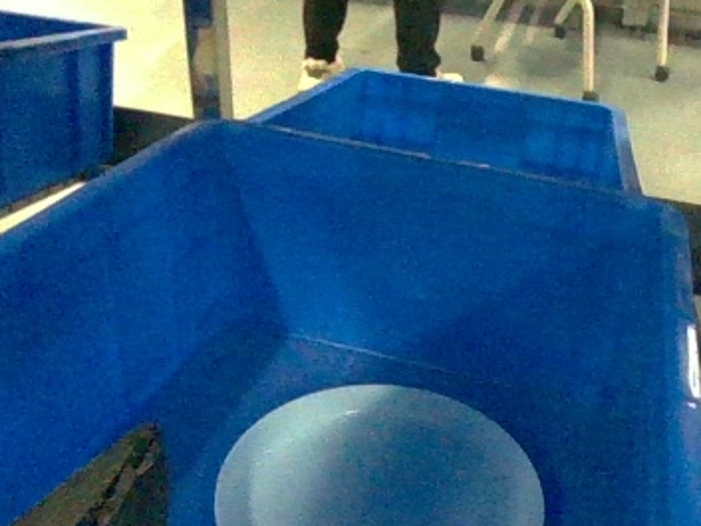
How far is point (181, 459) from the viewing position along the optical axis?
0.500 m

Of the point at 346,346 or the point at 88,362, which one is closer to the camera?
the point at 88,362

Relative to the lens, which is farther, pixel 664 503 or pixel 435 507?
pixel 435 507

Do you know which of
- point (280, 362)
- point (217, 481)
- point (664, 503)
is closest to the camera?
point (664, 503)

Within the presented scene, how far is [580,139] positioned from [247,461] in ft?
2.060

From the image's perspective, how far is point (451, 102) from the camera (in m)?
0.967

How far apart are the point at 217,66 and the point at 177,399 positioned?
575 millimetres

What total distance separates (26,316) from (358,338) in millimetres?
266

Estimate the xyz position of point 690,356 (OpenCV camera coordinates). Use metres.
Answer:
(0.152, 0.042, 0.344)

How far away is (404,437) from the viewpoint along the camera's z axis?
0.519 metres

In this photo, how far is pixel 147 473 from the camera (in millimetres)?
91

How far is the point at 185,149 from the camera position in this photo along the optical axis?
53.1 cm

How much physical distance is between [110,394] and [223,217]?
15.4cm

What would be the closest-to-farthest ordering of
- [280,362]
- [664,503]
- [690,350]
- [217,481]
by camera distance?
[664,503] < [690,350] < [217,481] < [280,362]

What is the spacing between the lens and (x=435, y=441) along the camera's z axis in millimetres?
515

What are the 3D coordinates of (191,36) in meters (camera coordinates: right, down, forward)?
(-0.191, -0.275, 0.996)

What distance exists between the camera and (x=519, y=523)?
1.450 feet

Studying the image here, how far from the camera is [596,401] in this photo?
554mm

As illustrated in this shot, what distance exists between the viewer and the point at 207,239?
0.579 metres

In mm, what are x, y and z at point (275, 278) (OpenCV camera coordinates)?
(-56, 13, 612)

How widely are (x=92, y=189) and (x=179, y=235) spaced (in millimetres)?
100

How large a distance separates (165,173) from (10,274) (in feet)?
0.480
